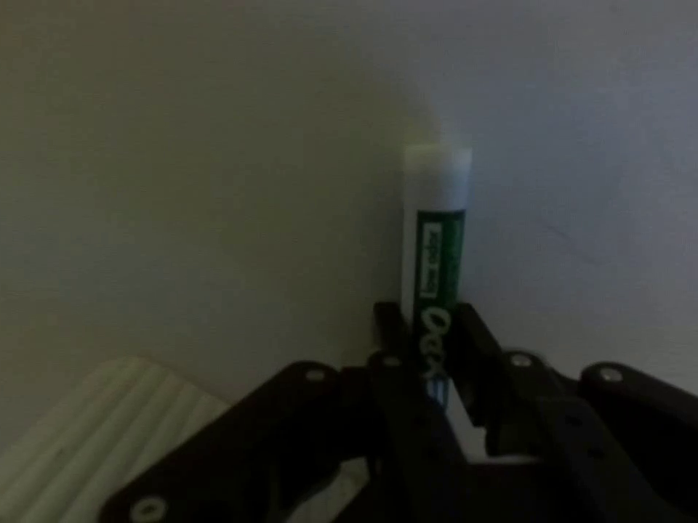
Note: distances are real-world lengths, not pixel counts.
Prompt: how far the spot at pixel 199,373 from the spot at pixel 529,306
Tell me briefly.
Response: My estimate is 11.0 cm.

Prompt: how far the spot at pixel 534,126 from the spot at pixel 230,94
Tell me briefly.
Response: My estimate is 8.8 cm.

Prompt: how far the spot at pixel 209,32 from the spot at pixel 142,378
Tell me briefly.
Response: My estimate is 10.9 cm.

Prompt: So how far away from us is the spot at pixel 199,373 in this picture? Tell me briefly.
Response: About 17.7 cm.

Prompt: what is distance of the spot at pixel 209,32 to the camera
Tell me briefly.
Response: Estimated at 14.9 cm.

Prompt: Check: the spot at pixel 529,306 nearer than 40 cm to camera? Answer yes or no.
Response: yes

